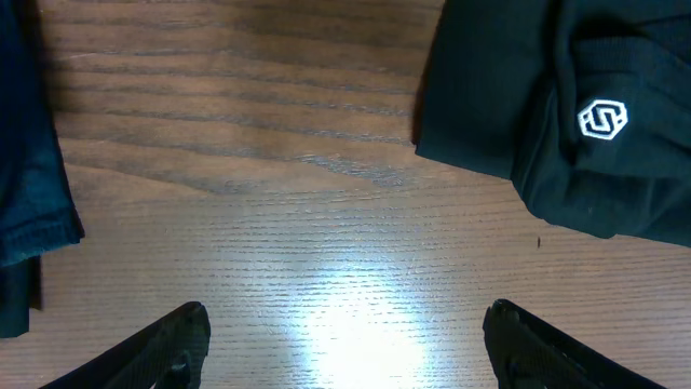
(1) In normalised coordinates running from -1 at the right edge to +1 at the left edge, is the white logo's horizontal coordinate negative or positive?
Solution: negative
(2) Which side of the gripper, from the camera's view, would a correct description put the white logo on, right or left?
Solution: right
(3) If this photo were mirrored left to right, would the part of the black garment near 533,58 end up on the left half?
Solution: yes
